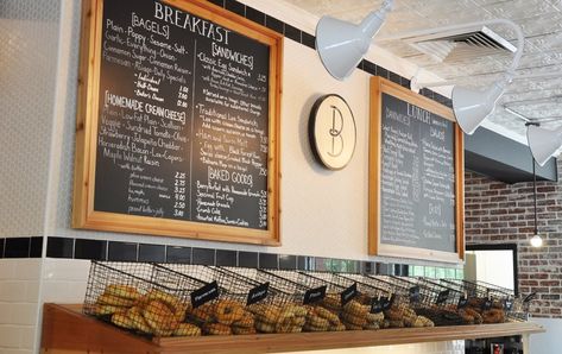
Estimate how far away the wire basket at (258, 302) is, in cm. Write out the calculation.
Edge pixels: (209, 303), (301, 331)
Real size ≈ 35.2 cm
Size in pixels = √((301 - 209)² + (331 - 303)²) = 96 px
Focal length ≈ 740 px
Depth = focal length · real size / size in pixels = 740 · 35.2 / 96 = 271.3 cm
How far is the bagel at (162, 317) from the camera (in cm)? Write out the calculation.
Edge pixels: (147, 303), (172, 332)
Real size ≈ 12.0 cm
Size in pixels = √((172 - 147)² + (332 - 303)²) = 38 px
Depth = focal length · real size / size in pixels = 740 · 12.0 / 38 = 233.7 cm
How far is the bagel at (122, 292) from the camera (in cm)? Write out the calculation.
Edge pixels: (105, 287), (140, 295)
Real size ≈ 11.7 cm
Size in pixels = √((140 - 105)² + (295 - 287)²) = 36 px
Depth = focal length · real size / size in pixels = 740 · 11.7 / 36 = 240.5 cm
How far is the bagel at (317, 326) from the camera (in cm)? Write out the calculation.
Edge pixels: (303, 325), (329, 325)
Real size ≈ 10.0 cm
Size in pixels = 329 - 303 = 26 px
Depth = focal length · real size / size in pixels = 740 · 10.0 / 26 = 284.6 cm
